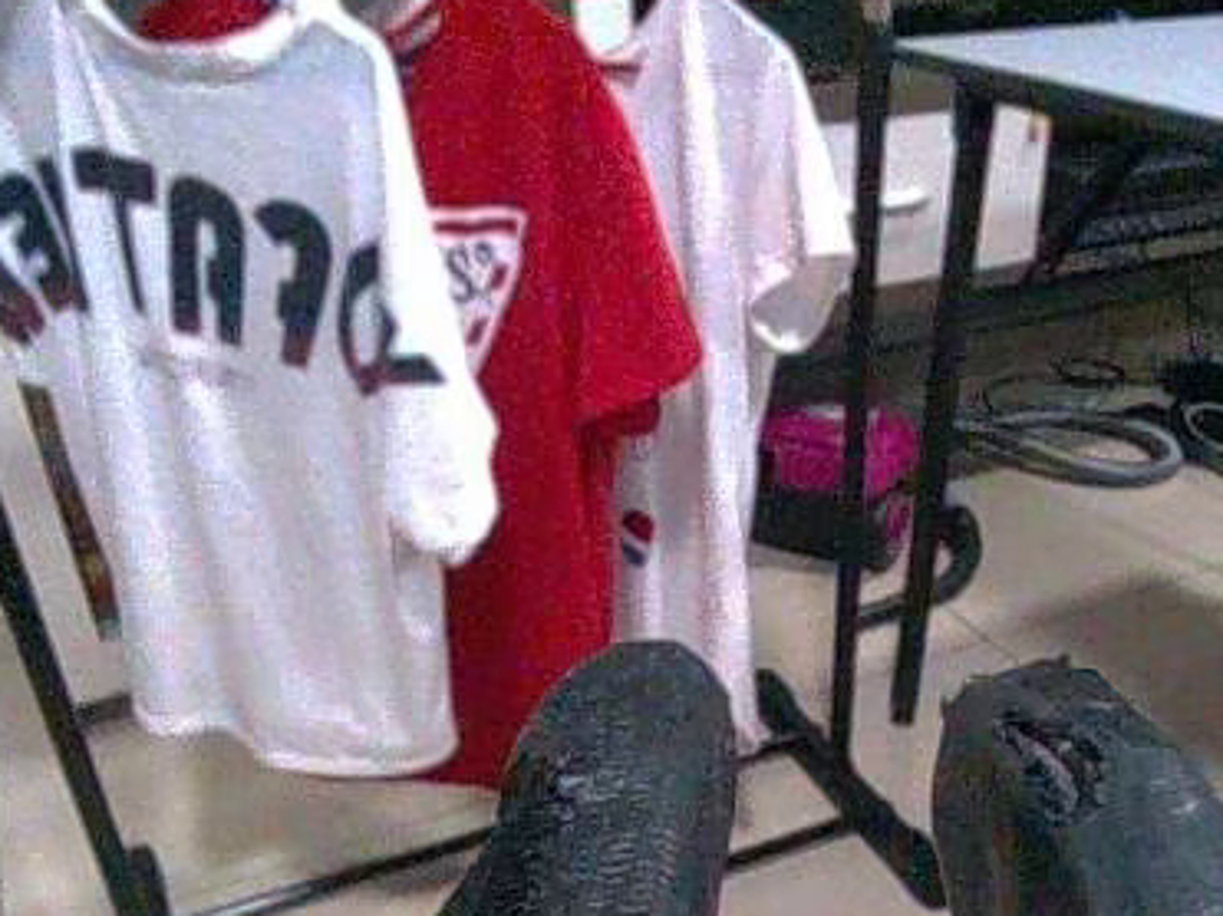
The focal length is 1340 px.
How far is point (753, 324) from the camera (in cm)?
91.5
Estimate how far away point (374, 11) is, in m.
0.777
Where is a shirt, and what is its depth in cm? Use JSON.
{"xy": [196, 212], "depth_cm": 79.0}
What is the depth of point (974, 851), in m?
0.088
